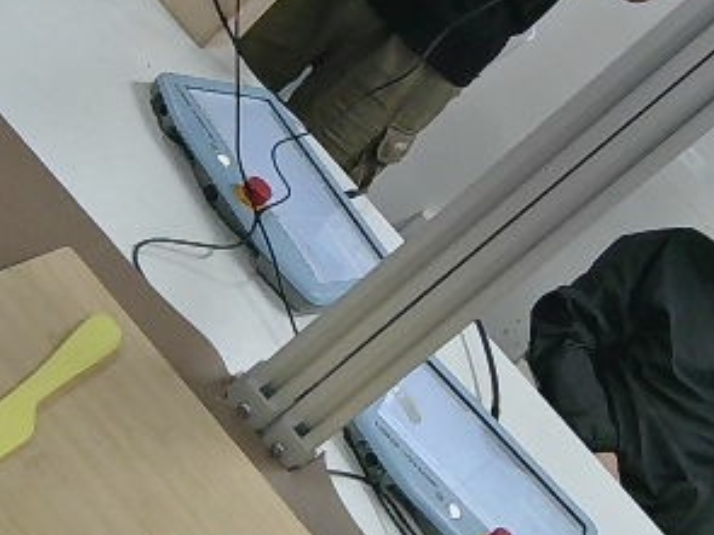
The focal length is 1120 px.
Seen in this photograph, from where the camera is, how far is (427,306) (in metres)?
0.65

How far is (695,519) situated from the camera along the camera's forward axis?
1691mm

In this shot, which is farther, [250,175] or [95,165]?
[250,175]

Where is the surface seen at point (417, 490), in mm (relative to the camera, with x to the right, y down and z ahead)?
(53, 192, 980)

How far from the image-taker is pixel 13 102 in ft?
3.15

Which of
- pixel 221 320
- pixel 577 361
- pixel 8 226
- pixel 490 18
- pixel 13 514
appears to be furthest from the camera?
pixel 577 361

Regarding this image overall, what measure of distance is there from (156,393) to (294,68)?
1145 mm

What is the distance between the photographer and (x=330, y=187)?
1.26 m

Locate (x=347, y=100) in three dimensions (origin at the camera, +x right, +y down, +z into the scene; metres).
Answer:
(-0.015, -0.255, 1.693)

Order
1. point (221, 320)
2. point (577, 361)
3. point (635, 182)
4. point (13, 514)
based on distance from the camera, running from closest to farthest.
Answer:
1. point (13, 514)
2. point (635, 182)
3. point (221, 320)
4. point (577, 361)

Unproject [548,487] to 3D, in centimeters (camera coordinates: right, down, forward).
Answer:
(19.8, 22.8, 117.1)

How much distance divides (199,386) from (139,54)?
0.61 meters

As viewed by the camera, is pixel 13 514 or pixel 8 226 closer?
pixel 13 514

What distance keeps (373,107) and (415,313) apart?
1071mm

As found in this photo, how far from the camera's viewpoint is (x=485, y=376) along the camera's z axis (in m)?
1.32

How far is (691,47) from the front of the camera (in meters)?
0.58

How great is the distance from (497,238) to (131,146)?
0.53 meters

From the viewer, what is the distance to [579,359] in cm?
177.4

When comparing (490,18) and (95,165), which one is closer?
(95,165)

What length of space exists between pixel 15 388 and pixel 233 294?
466 mm

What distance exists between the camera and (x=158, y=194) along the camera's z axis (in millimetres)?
1038

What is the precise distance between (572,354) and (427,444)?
30.48 inches

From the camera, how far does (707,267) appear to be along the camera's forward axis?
1.84 meters
